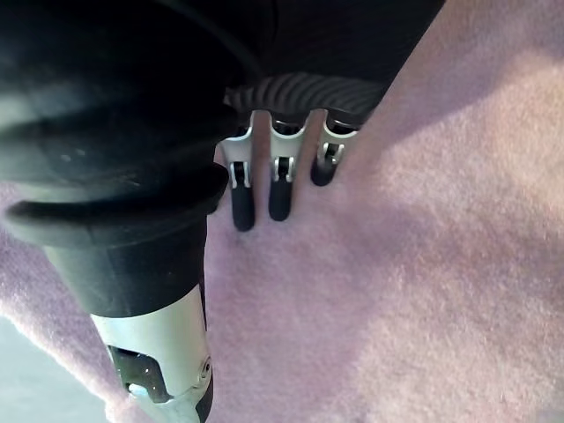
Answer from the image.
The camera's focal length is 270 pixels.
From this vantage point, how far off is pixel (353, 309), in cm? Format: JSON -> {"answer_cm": 16.0}
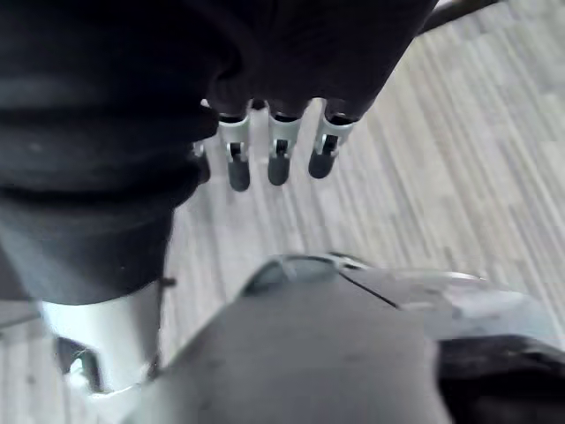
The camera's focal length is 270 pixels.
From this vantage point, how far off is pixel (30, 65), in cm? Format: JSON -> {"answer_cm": 3.8}
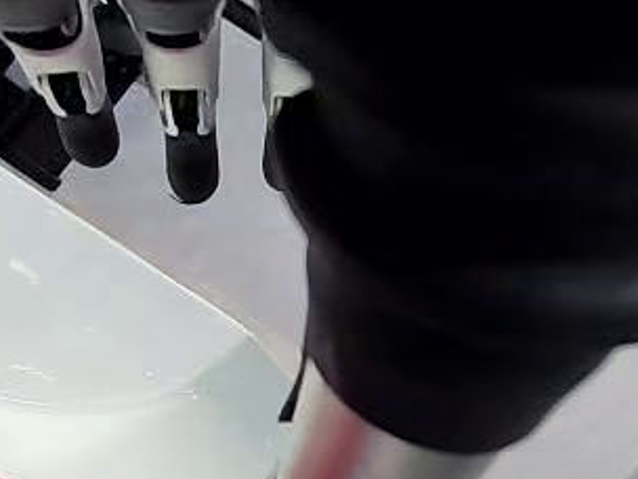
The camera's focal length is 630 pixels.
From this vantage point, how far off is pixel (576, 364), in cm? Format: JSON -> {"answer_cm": 7.0}
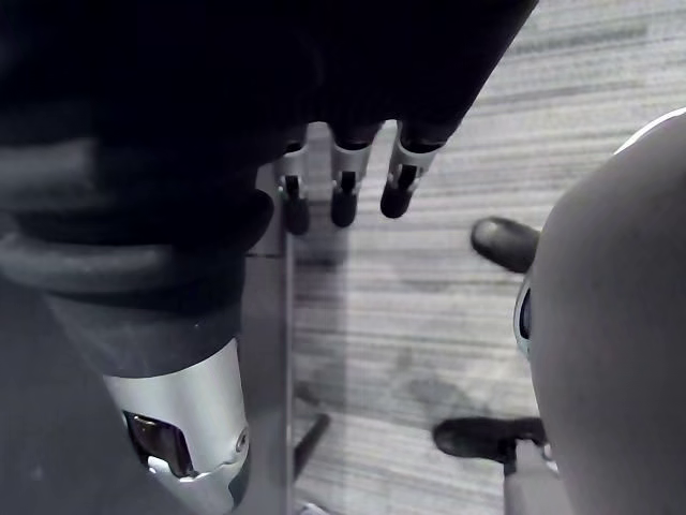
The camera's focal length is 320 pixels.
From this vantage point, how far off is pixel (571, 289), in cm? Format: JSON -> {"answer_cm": 16.0}
